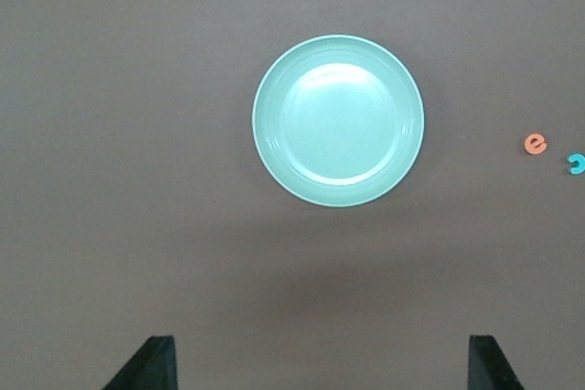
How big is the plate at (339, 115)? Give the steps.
Real size ≈ 19.8 cm
Edge pixels: (338, 35), (338, 206)
Apparent size = 206 - 35 = 171 px
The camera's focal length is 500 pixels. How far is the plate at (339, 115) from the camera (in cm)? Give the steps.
Depth = focal length · real size / apparent size = 500 · 19.8 / 171 = 57.9 cm
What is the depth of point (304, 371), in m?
0.633
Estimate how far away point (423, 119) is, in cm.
57.2
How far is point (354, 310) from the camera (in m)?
0.625
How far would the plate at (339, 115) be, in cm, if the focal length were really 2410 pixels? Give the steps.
Depth = focal length · real size / apparent size = 2410 · 19.8 / 171 = 279.1 cm
